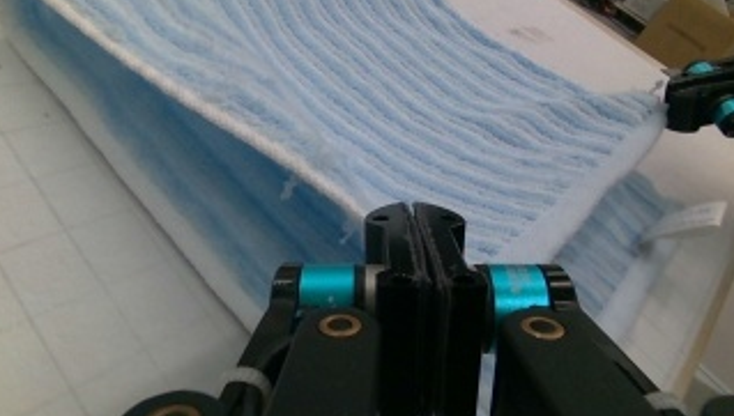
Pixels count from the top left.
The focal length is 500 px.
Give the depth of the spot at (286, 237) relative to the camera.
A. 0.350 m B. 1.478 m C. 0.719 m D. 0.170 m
D. 0.170 m
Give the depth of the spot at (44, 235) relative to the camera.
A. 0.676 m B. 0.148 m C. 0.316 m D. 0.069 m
B. 0.148 m
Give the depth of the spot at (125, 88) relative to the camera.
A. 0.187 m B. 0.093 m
A. 0.187 m
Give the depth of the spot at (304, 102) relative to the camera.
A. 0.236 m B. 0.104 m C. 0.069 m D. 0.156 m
A. 0.236 m
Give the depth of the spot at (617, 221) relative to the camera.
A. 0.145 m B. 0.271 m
B. 0.271 m
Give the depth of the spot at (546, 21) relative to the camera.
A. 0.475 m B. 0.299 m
A. 0.475 m
